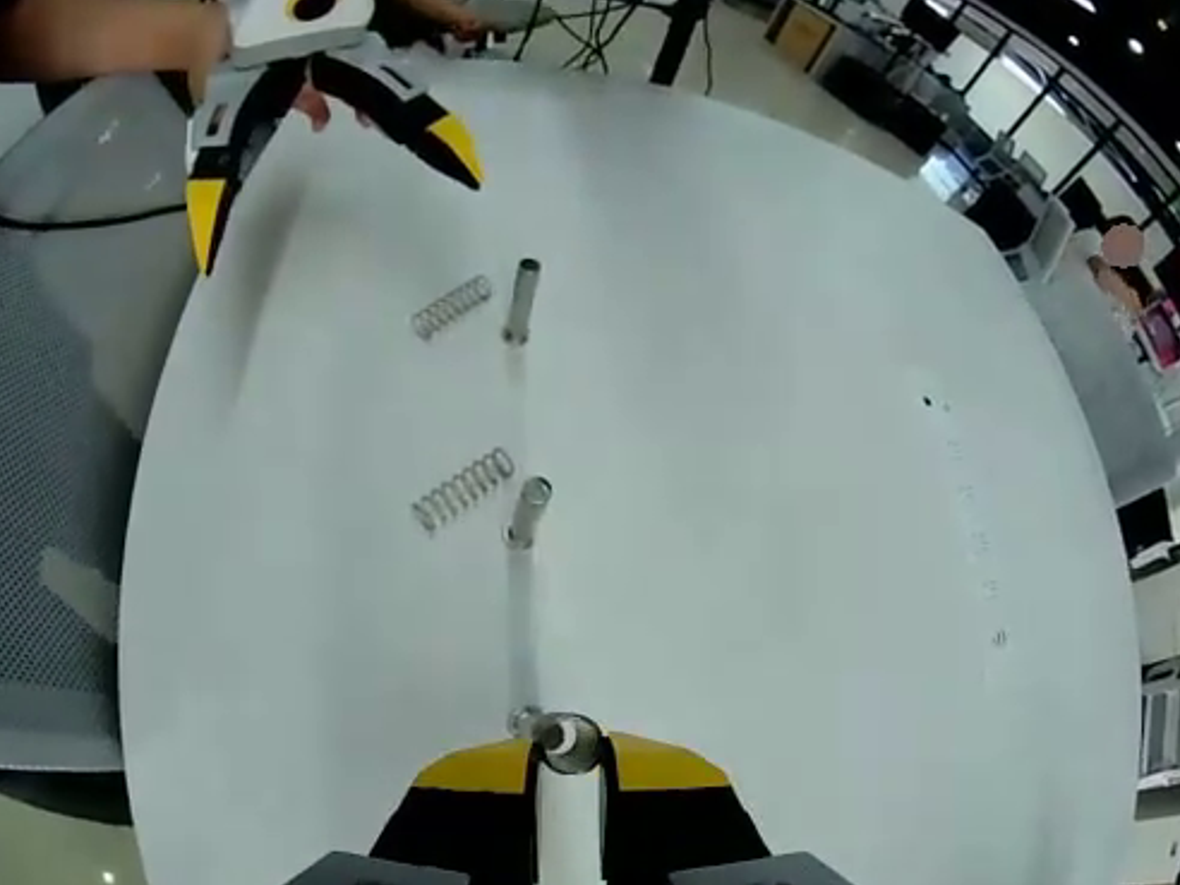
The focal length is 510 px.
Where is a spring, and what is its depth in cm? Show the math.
Position in the image: (492, 468)
Endpoints: (417, 521), (511, 458)
Apparent size = √((511 - 417)² + (521 - 458)²) = 113 px
True size ≈ 5.6 cm
Depth = focal length · true size / apparent size = 510 · 5.6 / 113 = 25.3 cm
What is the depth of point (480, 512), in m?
0.24
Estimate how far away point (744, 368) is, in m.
0.31
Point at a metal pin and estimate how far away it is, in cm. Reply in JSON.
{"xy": [528, 269], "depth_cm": 22.7}
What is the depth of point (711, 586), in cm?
25.4
